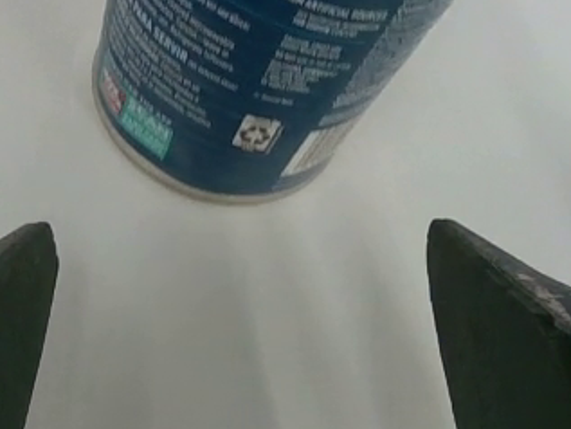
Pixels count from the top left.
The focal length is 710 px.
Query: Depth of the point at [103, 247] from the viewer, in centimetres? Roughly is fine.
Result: I'd estimate 19 centimetres.
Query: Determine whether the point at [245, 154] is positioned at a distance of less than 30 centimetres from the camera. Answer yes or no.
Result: Yes.
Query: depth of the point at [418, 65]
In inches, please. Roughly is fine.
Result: It's 10 inches away.
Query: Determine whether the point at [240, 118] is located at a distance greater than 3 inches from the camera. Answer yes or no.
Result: Yes.
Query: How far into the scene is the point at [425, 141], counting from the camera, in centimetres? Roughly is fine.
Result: About 24 centimetres from the camera.
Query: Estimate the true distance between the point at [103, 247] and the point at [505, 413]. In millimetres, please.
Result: Somewhere around 117 millimetres.
